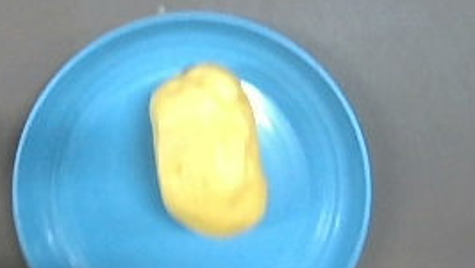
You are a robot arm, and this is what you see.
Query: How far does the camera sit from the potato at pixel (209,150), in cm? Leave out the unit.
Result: 36.0
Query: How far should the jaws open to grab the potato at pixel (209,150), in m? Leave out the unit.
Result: 0.055
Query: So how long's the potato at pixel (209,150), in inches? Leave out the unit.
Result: 3.6
